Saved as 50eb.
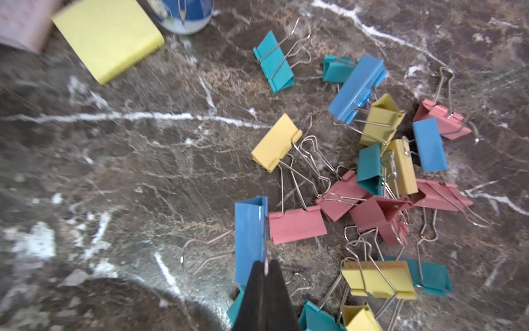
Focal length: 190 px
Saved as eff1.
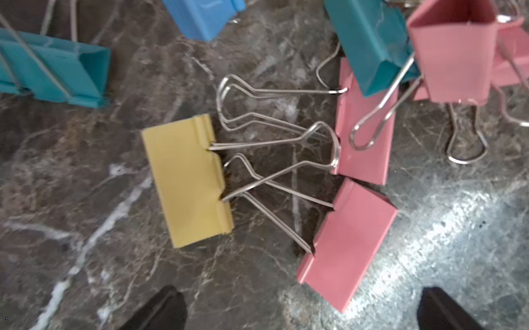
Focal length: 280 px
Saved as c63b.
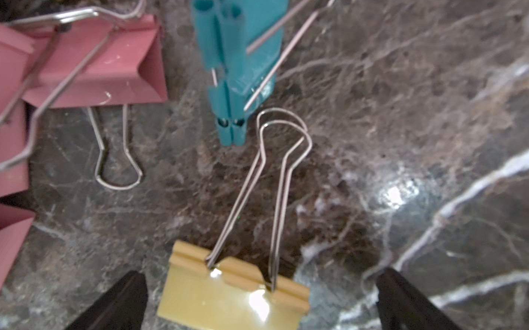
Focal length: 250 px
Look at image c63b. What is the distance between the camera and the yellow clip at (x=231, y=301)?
9.3 centimetres.
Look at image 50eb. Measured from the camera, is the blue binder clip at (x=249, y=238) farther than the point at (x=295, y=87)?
No.
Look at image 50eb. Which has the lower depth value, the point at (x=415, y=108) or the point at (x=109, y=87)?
The point at (x=109, y=87).
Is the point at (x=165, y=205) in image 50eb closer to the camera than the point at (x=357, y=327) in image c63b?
No.
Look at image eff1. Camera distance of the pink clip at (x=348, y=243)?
12.8 centimetres.
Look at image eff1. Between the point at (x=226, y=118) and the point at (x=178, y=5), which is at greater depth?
The point at (x=226, y=118).
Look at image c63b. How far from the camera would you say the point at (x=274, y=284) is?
9.5 centimetres.
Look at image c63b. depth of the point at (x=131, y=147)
10.0 centimetres.
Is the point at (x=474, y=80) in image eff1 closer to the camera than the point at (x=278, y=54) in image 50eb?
Yes.
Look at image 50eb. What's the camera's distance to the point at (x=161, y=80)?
19.3 centimetres.
